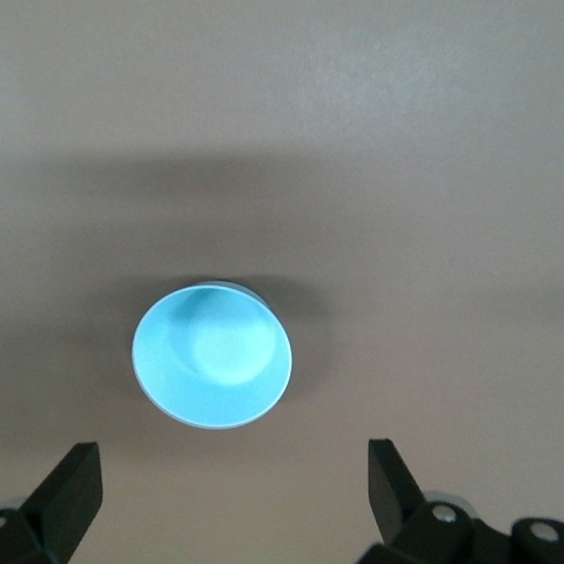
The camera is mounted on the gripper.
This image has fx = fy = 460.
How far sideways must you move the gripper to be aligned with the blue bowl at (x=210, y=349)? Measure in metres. 0.033 metres to the left, approximately.
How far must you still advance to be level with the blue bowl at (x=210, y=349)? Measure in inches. 8.7 inches ahead.
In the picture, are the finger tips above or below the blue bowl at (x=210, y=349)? In the picture, the finger tips are below the blue bowl at (x=210, y=349).
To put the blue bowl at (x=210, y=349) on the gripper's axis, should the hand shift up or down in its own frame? It's down in the gripper's frame.
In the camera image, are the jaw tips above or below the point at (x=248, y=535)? In the camera image, the jaw tips are above the point at (x=248, y=535).
